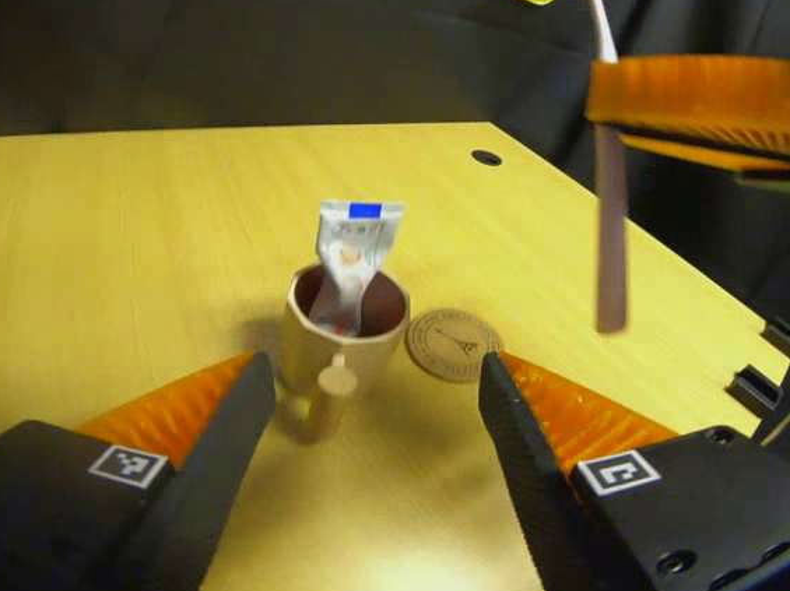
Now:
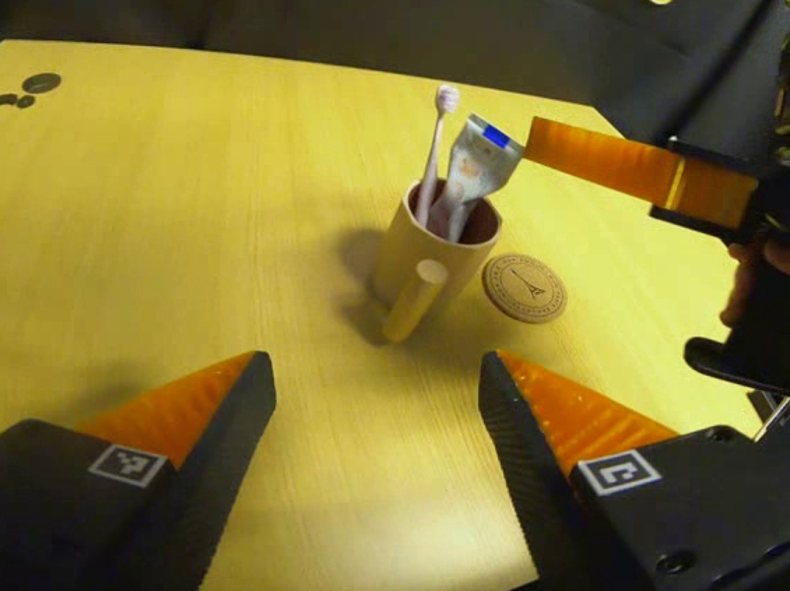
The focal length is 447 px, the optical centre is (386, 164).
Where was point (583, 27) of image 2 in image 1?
[465, 42]
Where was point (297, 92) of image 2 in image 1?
[167, 164]
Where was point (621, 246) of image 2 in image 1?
[551, 270]
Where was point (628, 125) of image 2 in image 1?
[527, 134]
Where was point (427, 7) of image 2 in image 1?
[291, 48]
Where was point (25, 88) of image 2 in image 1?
out of view
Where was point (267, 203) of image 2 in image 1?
[150, 303]
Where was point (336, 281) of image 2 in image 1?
hidden
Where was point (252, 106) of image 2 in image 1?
[120, 188]
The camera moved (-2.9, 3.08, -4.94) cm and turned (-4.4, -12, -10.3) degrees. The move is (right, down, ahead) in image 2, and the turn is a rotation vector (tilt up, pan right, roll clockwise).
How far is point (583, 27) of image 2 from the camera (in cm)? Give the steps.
In image 1: (465, 42)
Lens distortion: too large to triangulate
Estimated depth: about 65.2 cm
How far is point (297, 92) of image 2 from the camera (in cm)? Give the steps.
In image 1: (167, 164)
Lens distortion: too large to triangulate
Estimated depth: about 58.2 cm
